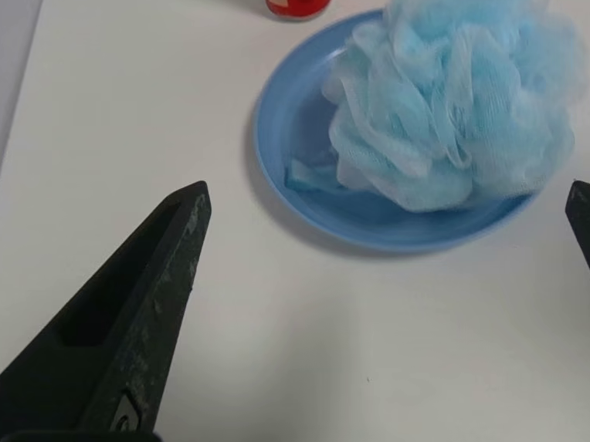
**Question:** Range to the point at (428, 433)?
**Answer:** Around 24.8 centimeters.

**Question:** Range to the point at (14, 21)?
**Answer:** Around 46.2 centimeters.

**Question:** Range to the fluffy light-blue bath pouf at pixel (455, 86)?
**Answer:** Around 21.8 centimeters.

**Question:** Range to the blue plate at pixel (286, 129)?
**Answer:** Around 35.1 centimeters.

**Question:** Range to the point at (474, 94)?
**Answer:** Around 21.5 centimeters.

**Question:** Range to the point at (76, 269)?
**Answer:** Around 34.2 centimeters.

